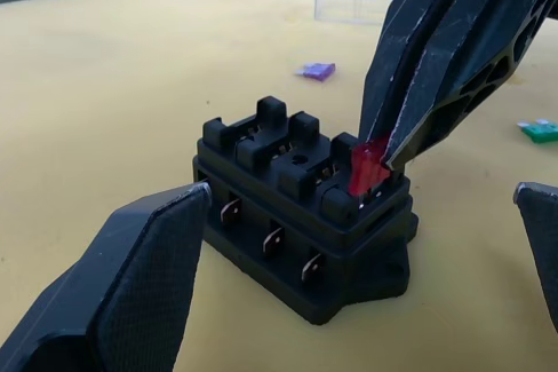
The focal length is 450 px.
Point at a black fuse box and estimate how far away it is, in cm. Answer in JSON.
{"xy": [325, 248], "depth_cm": 12.0}
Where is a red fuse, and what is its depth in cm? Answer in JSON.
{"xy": [368, 172], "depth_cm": 11.6}
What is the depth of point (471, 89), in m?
0.105
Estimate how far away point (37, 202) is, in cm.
16.2
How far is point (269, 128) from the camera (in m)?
0.153
